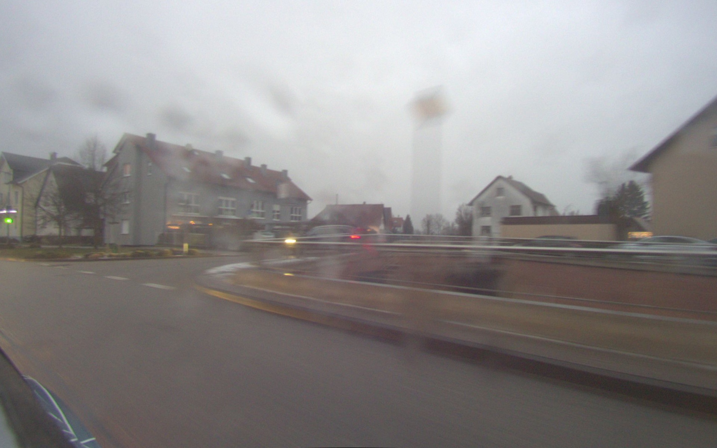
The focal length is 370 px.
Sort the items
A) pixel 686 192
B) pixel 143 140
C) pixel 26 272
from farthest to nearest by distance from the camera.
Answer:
pixel 143 140 > pixel 686 192 > pixel 26 272

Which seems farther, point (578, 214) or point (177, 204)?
point (177, 204)

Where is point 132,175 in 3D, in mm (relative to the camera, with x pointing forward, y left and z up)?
(37020, 21939, 4589)

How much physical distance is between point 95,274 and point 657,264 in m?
14.4

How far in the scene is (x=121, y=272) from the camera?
12.8 meters

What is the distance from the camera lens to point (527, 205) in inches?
1989

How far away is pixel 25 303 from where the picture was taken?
7.53m

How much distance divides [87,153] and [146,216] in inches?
365

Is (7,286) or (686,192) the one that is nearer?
(7,286)

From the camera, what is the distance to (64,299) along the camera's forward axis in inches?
306

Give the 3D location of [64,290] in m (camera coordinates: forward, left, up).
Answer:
(9.02, 6.99, -1.60)

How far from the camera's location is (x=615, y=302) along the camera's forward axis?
1332 centimetres

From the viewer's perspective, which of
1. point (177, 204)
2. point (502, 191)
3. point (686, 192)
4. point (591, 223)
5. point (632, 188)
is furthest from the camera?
point (502, 191)

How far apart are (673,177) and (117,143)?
4816cm

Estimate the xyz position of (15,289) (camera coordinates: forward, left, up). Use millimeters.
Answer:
(9345, 8452, -1625)

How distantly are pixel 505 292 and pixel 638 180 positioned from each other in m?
6.77

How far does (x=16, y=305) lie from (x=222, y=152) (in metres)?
39.8

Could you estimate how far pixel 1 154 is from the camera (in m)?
55.7

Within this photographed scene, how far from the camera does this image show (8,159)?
55486 mm

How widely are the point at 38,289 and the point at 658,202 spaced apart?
3498 centimetres

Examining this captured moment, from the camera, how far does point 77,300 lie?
303 inches

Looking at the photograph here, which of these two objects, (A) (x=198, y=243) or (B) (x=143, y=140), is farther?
(B) (x=143, y=140)

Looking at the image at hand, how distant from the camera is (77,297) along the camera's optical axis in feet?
26.0
